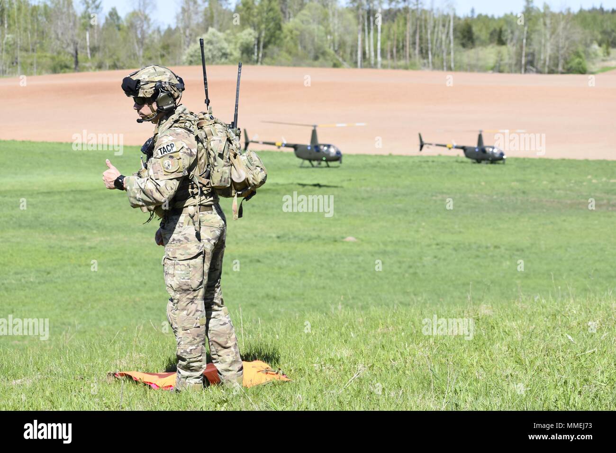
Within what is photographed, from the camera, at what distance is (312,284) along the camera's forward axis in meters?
17.5

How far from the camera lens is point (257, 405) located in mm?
5023

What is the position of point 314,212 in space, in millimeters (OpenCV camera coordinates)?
(257, -562, 29625)

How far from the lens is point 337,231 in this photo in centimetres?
2536

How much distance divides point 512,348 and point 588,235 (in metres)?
19.7

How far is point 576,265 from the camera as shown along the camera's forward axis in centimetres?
1939

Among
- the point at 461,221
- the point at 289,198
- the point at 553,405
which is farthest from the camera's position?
the point at 289,198

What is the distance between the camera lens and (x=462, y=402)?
194 inches

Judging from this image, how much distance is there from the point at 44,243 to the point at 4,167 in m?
20.9

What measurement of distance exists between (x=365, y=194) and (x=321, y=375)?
2816 centimetres

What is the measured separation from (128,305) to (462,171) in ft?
102

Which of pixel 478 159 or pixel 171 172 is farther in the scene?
pixel 478 159

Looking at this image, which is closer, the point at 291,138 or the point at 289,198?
the point at 289,198

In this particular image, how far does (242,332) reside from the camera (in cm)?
786

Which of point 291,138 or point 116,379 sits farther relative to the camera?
point 291,138

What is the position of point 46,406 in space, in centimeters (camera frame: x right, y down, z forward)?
(-183, 127, 517)

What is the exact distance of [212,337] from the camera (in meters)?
6.09

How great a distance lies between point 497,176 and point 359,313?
33.7 metres

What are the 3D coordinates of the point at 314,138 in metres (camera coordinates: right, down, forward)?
(0.40, -5.57, 46.41)

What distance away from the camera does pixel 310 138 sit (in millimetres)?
59344

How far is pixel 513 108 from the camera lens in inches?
2931

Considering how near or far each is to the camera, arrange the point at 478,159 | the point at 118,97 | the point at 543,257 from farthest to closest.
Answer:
the point at 118,97 → the point at 478,159 → the point at 543,257

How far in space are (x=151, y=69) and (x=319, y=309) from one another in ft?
29.0
